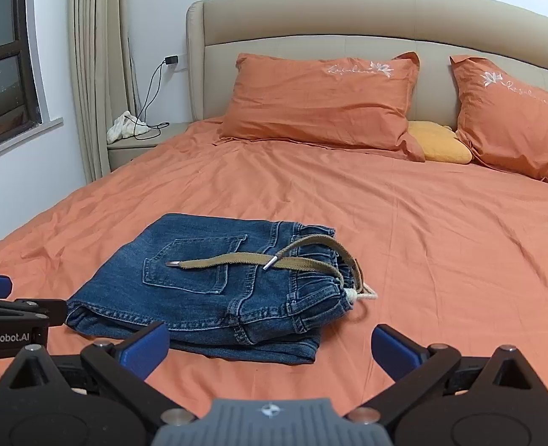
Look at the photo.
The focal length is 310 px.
<question>Measure the straight-line distance from pixel x=374, y=90 to pixel x=85, y=25. Report lengths in centimeters. No need to be exact. Write numbers in words.</question>
<answer>one hundred forty-eight centimetres</answer>
<question>Any idea how far pixel x=432, y=363 is from pixel x=535, y=203 (centimeters)? No need to be exact. Write numbers in words.</question>
<answer>eighty-five centimetres</answer>
<question>Nearer to camera: pixel x=486, y=262, or pixel x=535, y=203?</question>
<answer>pixel x=486, y=262</answer>
<question>Could you work out the distance between pixel x=214, y=44 and pixel x=486, y=262 (centimeters)? No need to be exact. Write numbers in words.</question>
<answer>one hundred forty-one centimetres</answer>
<question>Is the distance from the camera to pixel x=85, y=25 smaller than the distance from the camera to pixel x=432, y=363? Write 1 for yes and 0 for no.</question>
<answer>0</answer>
